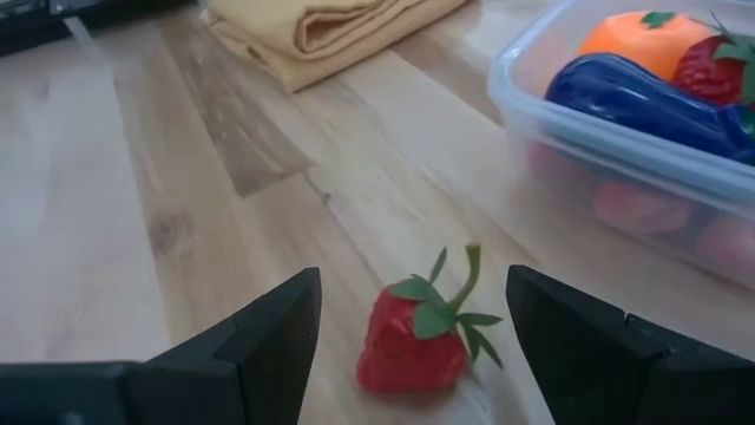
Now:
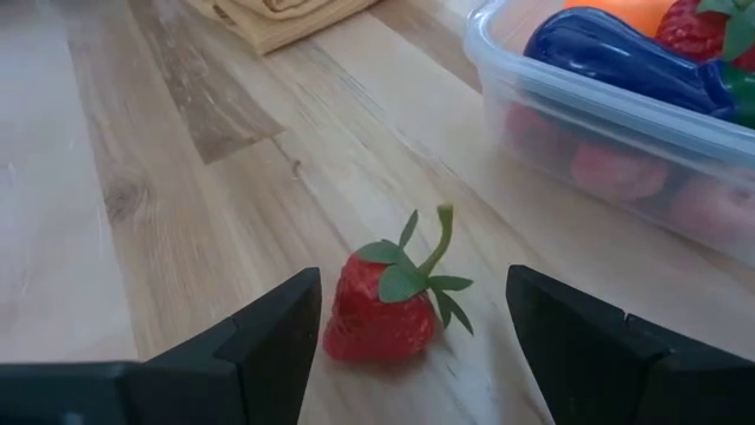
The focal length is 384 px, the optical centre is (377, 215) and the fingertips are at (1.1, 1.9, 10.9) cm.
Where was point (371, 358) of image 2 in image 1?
[404, 391]
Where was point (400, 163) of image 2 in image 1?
[425, 196]
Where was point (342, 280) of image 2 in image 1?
[375, 314]
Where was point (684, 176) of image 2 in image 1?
[710, 215]
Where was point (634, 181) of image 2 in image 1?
[657, 217]
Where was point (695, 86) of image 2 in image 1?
[714, 129]
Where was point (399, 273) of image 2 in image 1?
[430, 309]
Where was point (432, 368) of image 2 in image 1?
[462, 402]
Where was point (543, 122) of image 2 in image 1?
[564, 160]
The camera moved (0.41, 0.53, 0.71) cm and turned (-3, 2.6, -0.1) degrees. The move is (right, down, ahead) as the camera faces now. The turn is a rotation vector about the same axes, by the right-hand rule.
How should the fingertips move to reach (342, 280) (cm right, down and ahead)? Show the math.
Match in image 1: (375, 314)
Lens distortion: small
Corrected for the turn = (375, 314) rotated by (3, -2.6, 0.1) degrees = (358, 293)
Parallax in x = 358 - 342 = 16 px
Pixels from centre = 358 - 377 = -19 px
Depth = (focal length * move right - pixels from centre * move ahead) / parallax = (384 * 0.41 - (-19) * 0.71) / 16 = (157.44 - (-13.49)) / 16 = 170.93 / 16 = 10.7 cm
Right of the camera = (x - centre x) * depth / focal length = (342 - 377) * 10.7 / 384 = -1.0 cm
Down from the camera = (y - centre y) * depth / focal length = (280 - 215) * 10.7 / 384 = 1.8 cm
From the fingertips = (right, down, depth) - fingertips = (-1.0, 1.8, 10.7) - (1.1, 1.9, 10.9) = (-2.1, -0.1, -0.2) cm
Would closing now pinch that exact spot? maybe
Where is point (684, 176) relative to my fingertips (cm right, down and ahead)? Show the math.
Match in image 1: (710, 215)
Lens distortion: small
Corrected for the turn = (710, 215) rotated by (3, -2.6, 0.1) degrees = (681, 196)
Parallax in y = 196 - 176 = 20 px
Pixels from centre = 196 - 215 = -19 px
Depth = (focal length * move down - pixels from centre * move ahead) / parallax = (384 * 0.53 - (-19) * 0.71) / 20 = (203.52 - (-13.49)) / 20 = 217.01 / 20 = 10.9 cm
Right of the camera = (x - centre x) * depth / focal length = (684 - 377) * 10.9 / 384 = 8.7 cm
Down from the camera = (y - centre y) * depth / focal length = (176 - 215) * 10.9 / 384 = -1.1 cm
From the fingertips = (right, down, depth) - fingertips = (8.7, -1.1, 10.9) - (1.1, 1.9, 10.9) = (7.6, -3.0, 0.0) cm
Would closing now pinch that exact spot? no
